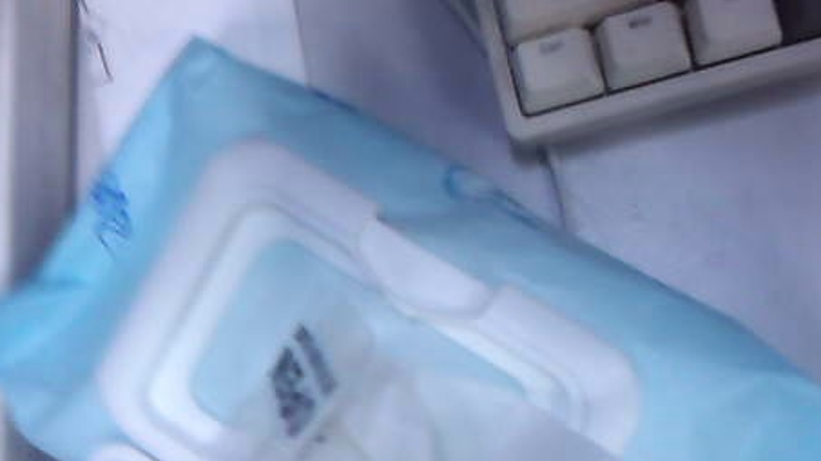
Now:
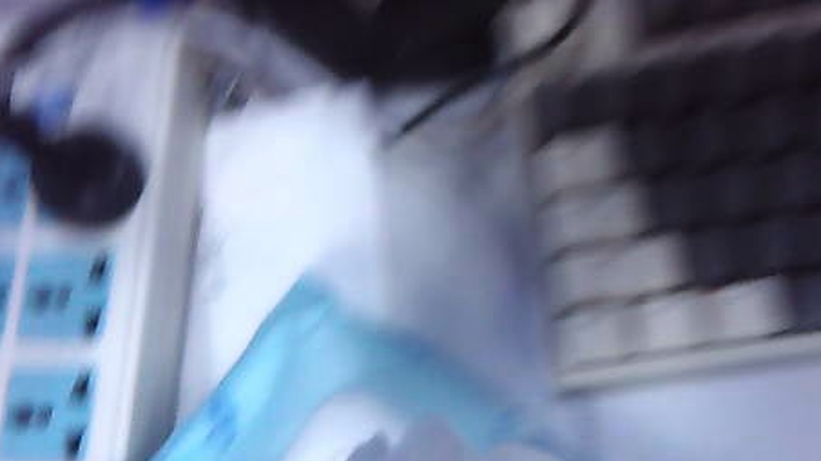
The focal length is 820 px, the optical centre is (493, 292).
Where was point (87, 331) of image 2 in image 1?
out of view
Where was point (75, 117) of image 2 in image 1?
out of view
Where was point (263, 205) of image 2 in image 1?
out of view
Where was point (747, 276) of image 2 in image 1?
out of view
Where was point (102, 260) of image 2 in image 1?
out of view
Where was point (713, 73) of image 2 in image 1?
out of view
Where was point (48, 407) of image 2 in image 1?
out of view
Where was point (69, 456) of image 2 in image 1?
out of view
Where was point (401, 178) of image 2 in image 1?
out of view
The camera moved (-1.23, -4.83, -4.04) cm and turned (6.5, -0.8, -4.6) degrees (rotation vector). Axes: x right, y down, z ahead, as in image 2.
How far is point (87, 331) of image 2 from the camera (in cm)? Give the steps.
Match in image 1: out of view, so can't triangulate
Depth ≈ 29.6 cm
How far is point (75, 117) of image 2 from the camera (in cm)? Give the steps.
Match in image 1: out of view, so can't triangulate
Depth ≈ 31.3 cm
